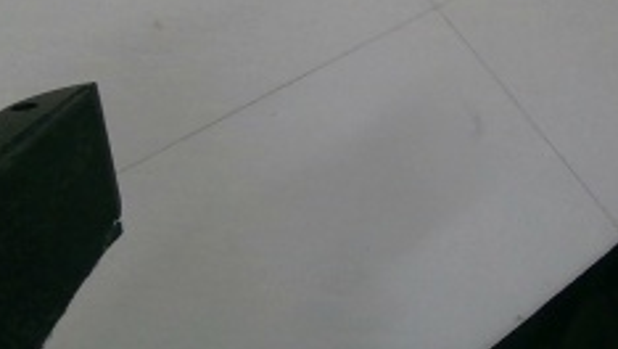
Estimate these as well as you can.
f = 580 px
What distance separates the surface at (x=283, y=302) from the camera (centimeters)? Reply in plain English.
That's 17.1 cm.
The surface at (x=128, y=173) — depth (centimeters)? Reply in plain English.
18.3 cm from the camera.
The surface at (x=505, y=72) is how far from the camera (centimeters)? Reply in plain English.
Somewhere near 20.7 cm.
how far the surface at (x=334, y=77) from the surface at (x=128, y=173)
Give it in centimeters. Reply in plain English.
Straight line: 7.5 cm.
